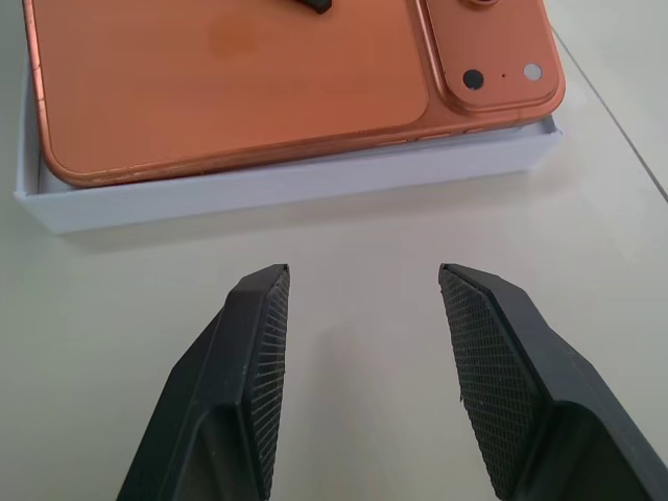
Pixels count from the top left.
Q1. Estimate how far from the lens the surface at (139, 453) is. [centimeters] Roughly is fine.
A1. around 5 cm

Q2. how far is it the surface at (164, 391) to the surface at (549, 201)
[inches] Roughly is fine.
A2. around 7 in

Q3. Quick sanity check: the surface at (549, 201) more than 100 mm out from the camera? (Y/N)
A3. Y

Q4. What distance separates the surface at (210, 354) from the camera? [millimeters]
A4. around 65 mm

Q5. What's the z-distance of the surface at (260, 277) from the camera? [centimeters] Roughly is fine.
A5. around 9 cm

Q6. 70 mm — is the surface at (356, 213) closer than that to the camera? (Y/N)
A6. N

